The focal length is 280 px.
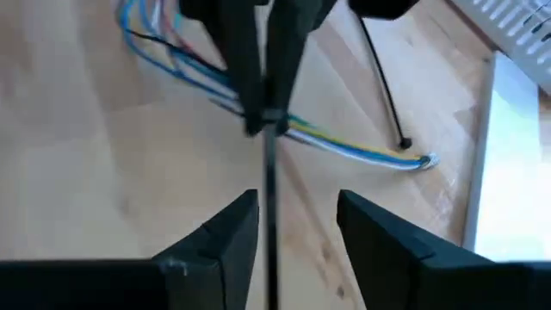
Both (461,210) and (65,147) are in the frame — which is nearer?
(65,147)

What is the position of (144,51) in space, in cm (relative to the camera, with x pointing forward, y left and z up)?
(19.9, 9.5, 7.6)

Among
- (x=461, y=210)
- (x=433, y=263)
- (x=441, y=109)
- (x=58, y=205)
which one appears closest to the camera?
(x=433, y=263)

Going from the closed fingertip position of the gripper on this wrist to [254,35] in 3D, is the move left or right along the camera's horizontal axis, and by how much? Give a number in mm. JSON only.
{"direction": "left", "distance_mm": 19}

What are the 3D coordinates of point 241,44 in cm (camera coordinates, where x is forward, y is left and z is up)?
(10.7, 1.3, 4.3)

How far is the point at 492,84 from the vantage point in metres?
0.276

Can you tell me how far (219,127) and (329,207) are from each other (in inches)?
3.50

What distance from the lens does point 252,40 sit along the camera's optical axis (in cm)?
10.9

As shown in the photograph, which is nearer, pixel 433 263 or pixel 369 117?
pixel 433 263

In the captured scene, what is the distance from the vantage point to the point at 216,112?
0.190m

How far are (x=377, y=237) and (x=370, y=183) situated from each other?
0.125m

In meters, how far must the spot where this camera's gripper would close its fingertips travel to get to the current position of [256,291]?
0.065

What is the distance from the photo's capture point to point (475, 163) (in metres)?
0.228

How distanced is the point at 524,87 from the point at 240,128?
306mm

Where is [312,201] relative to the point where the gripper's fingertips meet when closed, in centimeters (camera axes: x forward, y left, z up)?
(6.7, -1.3, -1.0)

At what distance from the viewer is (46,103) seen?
163 mm

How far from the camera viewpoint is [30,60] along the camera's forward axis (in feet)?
0.569

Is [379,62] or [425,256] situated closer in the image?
[425,256]

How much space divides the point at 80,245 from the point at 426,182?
0.220 m

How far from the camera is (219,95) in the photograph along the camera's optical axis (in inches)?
7.78

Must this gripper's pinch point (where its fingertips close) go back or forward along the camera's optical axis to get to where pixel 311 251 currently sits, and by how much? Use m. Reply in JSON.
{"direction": "forward", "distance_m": 0.051}

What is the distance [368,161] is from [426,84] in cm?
12.1

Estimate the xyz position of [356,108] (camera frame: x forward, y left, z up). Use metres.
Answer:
(0.225, -0.065, 0.038)

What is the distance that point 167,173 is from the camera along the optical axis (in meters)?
0.161

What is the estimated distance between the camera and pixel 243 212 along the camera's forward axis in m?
0.082

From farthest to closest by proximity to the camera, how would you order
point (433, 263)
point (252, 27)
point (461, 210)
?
point (461, 210) → point (252, 27) → point (433, 263)

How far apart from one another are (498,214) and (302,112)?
0.156m
